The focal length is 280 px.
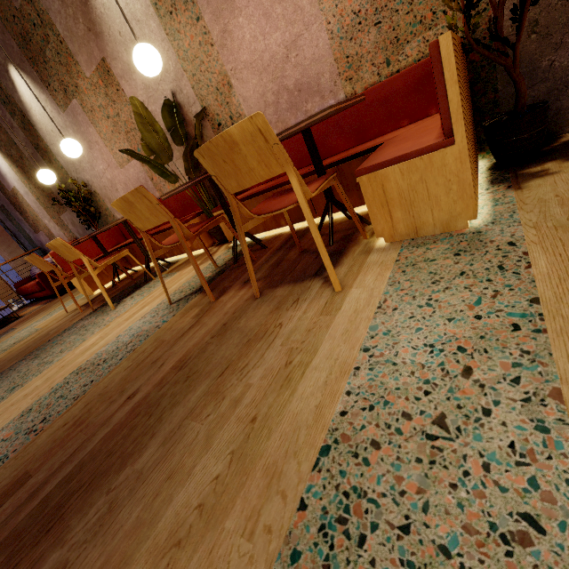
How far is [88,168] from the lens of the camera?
4.67 metres

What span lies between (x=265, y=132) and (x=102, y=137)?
13.5ft

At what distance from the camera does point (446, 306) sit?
1004mm

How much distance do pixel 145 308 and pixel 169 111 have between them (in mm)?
2278

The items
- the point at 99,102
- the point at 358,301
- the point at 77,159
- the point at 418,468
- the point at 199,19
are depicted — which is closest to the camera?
the point at 418,468

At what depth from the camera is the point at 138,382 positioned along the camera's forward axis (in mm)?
1460

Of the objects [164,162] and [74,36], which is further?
[74,36]

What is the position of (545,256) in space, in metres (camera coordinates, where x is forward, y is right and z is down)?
(1.01, 0.93, -0.10)

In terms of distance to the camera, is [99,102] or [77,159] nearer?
[99,102]

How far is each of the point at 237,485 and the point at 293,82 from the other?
9.58ft

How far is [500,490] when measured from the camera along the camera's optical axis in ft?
1.75

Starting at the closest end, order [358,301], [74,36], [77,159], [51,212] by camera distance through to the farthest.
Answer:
[358,301], [74,36], [77,159], [51,212]

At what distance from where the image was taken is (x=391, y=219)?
1.55 meters

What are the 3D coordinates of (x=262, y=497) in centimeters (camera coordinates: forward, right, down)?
(71, -5, 53)

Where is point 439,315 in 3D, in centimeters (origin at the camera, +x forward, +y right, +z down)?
(98, 54, 11)

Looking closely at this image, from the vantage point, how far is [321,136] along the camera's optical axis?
256cm

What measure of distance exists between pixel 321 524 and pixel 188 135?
3.77 metres

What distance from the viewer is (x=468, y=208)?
4.42 ft

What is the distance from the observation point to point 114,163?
4289mm

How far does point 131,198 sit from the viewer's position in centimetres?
181

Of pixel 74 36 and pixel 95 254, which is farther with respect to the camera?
pixel 95 254

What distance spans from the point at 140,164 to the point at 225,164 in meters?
3.40

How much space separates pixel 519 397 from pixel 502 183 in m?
1.51
